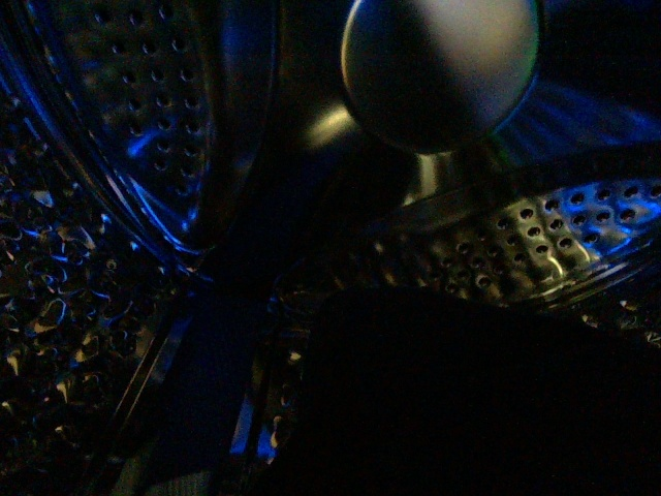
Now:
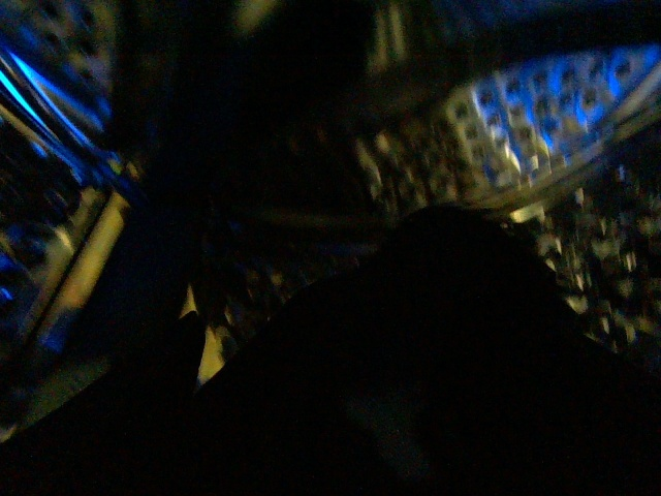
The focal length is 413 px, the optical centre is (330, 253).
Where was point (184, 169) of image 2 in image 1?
[253, 265]
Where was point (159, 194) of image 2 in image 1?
[229, 286]
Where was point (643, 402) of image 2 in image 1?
on the gripper
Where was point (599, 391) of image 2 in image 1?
on the gripper
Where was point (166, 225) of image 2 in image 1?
[234, 315]
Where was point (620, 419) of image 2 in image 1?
on the gripper
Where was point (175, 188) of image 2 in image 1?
[243, 281]
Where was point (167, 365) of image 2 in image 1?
on the gripper
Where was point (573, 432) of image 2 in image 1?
on the gripper
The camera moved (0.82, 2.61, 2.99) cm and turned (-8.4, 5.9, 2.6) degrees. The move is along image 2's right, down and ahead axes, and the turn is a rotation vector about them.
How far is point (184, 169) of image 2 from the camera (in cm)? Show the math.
Same point in image 1: (253, 265)
Lens distortion: small
Without the rotation = (253, 265) rotated by (8.4, -5.9, -2.6) degrees = (207, 208)
Disparity in y = 208 − 169 = 39 px
Pixels from centre = 208 − 253 = -45 px
Depth = (focal length × move down − pixels from centre × move ahead) / disparity = (413 × 2.61 − (-45) × 2.99) / 39 = (1077.93 − (-134.55)) / 39 = 1212.48 / 39 = 31.1 cm
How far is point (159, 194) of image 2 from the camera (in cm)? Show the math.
Same point in image 1: (229, 286)
Lens distortion: small
Without the rotation = (229, 286) rotated by (8.4, -5.9, -2.6) degrees = (183, 231)
Disparity in y = 231 − 194 = 37 px
Pixels from centre = 231 − 253 = -22 px
Depth = (focal length × move down − pixels from centre × move ahead) / disparity = (413 × 2.61 − (-22) × 2.99) / 37 = (1077.93 − (-65.78)) / 37 = 1143.71 / 37 = 30.9 cm
